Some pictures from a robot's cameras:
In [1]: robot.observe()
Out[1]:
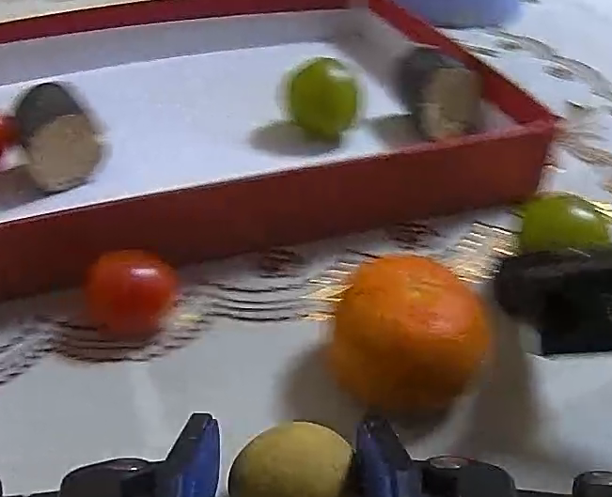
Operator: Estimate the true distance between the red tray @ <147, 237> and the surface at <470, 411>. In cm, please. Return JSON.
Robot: {"estimate_cm": 11.1}
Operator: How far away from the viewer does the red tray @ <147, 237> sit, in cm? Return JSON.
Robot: {"estimate_cm": 21.7}
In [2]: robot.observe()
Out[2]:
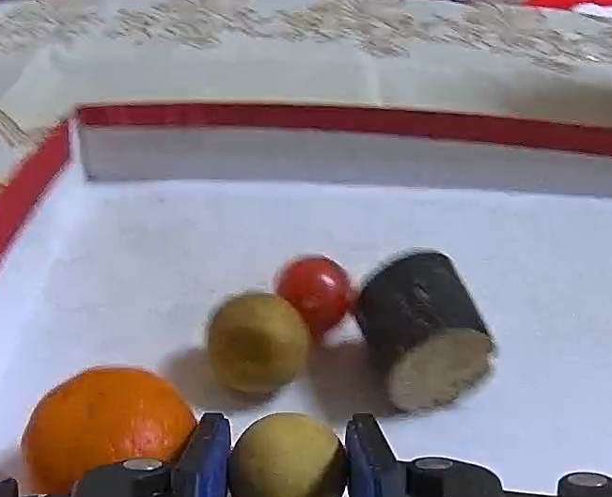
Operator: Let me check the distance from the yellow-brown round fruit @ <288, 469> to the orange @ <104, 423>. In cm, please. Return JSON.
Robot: {"estimate_cm": 4.0}
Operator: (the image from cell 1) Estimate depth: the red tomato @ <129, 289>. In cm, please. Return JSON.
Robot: {"estimate_cm": 19.6}
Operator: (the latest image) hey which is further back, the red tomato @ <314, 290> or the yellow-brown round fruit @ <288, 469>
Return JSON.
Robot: {"estimate": "red tomato"}
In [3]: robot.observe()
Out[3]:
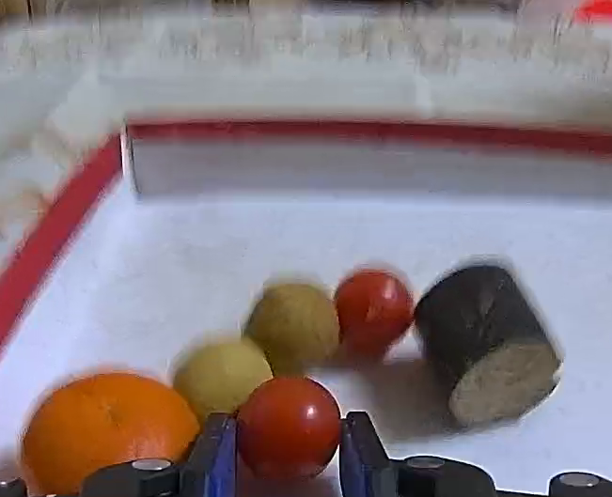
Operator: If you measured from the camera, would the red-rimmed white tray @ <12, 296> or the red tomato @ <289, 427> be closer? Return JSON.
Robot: {"estimate": "red tomato"}
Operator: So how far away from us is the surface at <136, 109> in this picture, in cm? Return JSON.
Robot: {"estimate_cm": 37.8}
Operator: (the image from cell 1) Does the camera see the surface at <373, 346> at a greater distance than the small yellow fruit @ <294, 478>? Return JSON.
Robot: {"estimate": true}
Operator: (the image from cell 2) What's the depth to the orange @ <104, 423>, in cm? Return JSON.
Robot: {"estimate_cm": 14.2}
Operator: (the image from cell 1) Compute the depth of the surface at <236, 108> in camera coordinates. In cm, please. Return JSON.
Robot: {"estimate_cm": 32.9}
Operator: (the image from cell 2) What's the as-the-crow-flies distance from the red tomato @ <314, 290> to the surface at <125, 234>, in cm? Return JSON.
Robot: {"estimate_cm": 9.2}
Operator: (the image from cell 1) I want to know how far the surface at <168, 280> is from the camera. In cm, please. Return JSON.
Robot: {"estimate_cm": 20.4}
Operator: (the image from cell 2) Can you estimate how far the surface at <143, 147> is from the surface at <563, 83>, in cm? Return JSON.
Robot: {"estimate_cm": 28.3}
